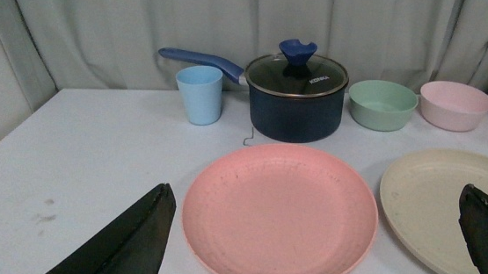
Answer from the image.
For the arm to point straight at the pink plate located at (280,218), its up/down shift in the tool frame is 10 inches down.
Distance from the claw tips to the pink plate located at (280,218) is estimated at 14 inches.
